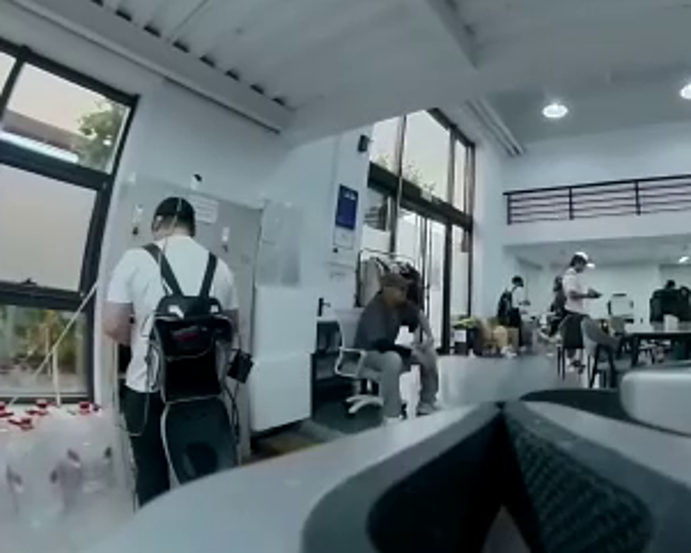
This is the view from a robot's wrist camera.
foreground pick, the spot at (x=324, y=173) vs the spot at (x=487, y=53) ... The spot at (x=487, y=53)
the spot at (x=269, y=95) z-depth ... 3.1 m
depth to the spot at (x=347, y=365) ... 3.0 m
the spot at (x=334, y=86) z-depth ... 2.8 m
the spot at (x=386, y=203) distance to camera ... 4.9 m
